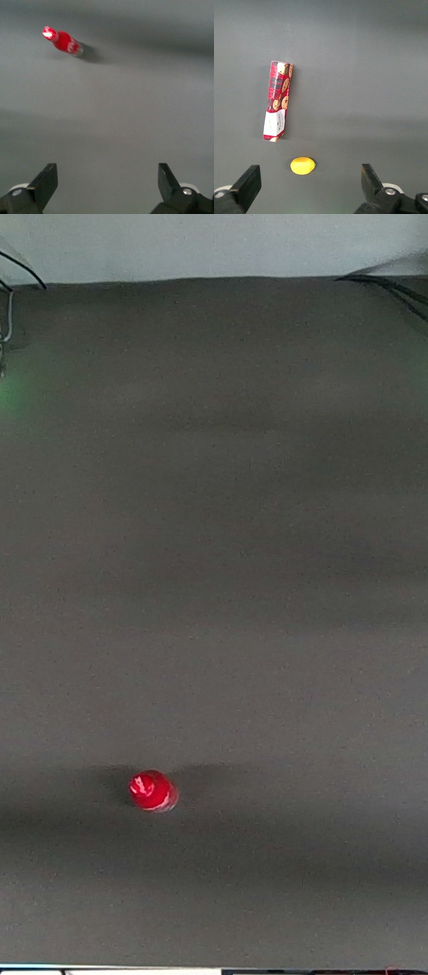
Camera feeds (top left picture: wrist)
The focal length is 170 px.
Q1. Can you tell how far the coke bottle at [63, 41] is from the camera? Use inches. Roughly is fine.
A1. 18 inches

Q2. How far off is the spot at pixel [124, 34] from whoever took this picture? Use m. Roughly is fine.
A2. 0.55 meters

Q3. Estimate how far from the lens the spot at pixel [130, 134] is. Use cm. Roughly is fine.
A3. 59 centimeters

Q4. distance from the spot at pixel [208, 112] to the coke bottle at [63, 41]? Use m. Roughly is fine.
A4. 0.49 meters

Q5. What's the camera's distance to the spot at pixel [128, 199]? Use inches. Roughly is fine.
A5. 24 inches

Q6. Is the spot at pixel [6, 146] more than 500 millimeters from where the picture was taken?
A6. Yes

